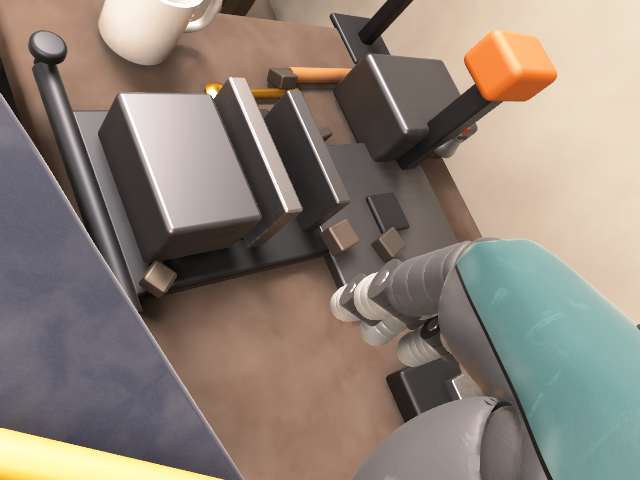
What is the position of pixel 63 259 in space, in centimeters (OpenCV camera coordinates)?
(-17.6, 1.3, 38.6)

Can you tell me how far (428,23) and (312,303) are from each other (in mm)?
1147

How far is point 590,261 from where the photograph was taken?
1273 millimetres

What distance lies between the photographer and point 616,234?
4.013 feet

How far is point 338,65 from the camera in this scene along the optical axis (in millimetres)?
781

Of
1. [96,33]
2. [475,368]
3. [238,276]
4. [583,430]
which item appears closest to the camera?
[583,430]

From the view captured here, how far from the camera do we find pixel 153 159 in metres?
0.44

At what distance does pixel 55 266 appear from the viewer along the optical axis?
0.38 metres

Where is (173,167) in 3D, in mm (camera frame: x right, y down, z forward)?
(-117, -58, 450)

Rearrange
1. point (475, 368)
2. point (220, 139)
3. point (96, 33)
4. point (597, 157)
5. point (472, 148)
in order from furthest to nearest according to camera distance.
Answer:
point (472, 148), point (597, 157), point (96, 33), point (220, 139), point (475, 368)

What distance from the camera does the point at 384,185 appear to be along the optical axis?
0.70 m

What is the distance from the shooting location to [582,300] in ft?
0.35

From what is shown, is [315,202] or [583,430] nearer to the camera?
[583,430]

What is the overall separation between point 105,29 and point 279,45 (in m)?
0.24

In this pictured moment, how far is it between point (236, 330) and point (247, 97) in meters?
0.21

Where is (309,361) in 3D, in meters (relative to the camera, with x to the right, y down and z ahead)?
(-0.010, 0.117, 0.543)

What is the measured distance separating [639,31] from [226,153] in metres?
1.02

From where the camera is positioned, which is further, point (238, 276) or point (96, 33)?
point (96, 33)

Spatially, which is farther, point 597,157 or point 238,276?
point 597,157

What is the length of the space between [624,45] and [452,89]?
24.31 inches

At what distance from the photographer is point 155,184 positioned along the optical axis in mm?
434

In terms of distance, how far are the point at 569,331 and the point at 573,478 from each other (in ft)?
0.09

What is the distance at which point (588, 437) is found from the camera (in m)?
0.08
